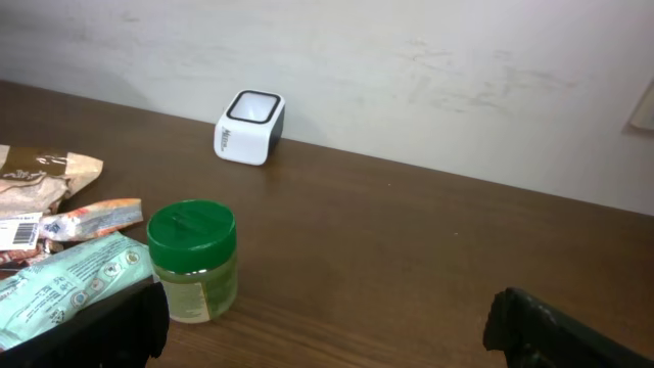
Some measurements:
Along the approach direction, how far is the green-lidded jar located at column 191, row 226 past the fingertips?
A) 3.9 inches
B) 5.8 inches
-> B
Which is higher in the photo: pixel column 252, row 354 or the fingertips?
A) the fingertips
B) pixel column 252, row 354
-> A
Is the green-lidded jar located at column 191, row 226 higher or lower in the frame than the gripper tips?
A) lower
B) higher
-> B
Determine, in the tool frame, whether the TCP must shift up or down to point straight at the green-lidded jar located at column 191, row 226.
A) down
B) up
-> A
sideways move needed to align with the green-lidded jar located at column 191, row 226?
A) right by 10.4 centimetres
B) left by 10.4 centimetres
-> B
